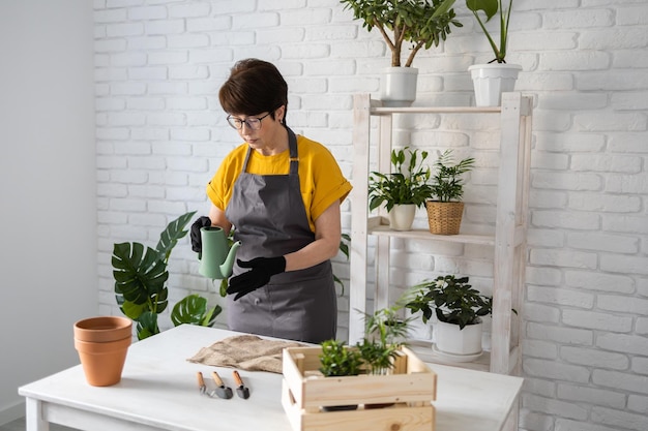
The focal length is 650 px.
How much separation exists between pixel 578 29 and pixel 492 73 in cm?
42

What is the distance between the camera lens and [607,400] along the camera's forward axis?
2660 millimetres

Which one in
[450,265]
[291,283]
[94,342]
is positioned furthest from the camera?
[450,265]

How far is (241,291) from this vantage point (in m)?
2.13

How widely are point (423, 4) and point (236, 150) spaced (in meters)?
1.03

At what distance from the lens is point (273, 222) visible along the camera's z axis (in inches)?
93.4

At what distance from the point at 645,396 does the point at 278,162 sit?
5.66 ft

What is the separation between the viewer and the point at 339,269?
3.15 metres

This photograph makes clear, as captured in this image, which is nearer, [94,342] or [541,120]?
[94,342]

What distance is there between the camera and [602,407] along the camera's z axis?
267cm

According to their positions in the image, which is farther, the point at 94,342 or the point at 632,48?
the point at 632,48

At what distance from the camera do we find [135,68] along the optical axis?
357 cm

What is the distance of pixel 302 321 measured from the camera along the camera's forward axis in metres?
2.36

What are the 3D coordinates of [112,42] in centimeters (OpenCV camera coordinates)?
(-118, -96, 361)

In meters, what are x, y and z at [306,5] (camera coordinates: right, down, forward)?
(-0.08, -0.99, 3.07)

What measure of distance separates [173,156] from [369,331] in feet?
7.75

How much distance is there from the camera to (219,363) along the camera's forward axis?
171 cm

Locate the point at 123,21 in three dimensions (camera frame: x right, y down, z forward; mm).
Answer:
(-1096, -1065, 3559)

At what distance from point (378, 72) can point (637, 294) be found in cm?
143

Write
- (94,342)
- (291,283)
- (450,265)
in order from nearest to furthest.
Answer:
1. (94,342)
2. (291,283)
3. (450,265)

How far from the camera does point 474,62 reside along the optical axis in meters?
2.77

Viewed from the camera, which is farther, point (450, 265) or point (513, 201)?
point (450, 265)

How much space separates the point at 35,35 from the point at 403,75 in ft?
6.37
